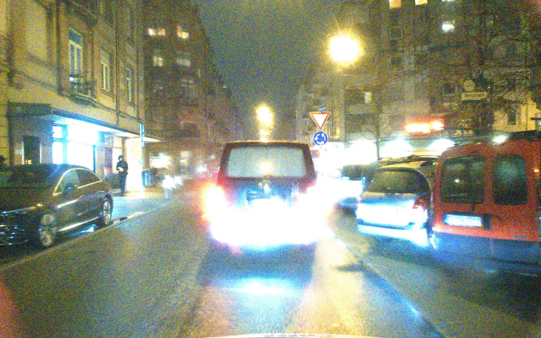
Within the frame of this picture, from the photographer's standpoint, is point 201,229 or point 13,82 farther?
point 13,82

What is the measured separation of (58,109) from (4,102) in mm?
3718

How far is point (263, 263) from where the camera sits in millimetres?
7362

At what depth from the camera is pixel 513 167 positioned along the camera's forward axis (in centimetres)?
520

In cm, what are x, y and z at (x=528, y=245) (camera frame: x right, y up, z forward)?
(280, -83, 503)

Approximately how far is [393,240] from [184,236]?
4.48 metres

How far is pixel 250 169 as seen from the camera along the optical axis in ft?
24.7

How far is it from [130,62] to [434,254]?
82.0 ft

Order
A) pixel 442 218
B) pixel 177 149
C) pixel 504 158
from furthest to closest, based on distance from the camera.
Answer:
1. pixel 177 149
2. pixel 442 218
3. pixel 504 158

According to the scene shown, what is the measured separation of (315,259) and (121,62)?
20.9 metres

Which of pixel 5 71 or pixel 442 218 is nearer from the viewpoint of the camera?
pixel 442 218

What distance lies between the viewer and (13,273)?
7.19 metres

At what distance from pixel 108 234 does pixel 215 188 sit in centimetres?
415

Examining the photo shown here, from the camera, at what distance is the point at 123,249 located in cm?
841

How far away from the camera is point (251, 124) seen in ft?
24.8

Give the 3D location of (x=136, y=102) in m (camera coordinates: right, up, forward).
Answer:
(-8.69, 3.83, 28.60)

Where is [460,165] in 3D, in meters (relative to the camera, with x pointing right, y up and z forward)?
(2.36, 0.01, 5.79)

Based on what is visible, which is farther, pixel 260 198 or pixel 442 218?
pixel 260 198

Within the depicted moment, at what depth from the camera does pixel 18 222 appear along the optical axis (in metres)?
7.82

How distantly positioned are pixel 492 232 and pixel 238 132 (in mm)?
4012

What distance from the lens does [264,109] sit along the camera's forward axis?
7.33m

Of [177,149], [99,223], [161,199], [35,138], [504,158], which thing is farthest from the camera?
[177,149]

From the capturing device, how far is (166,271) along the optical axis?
712cm
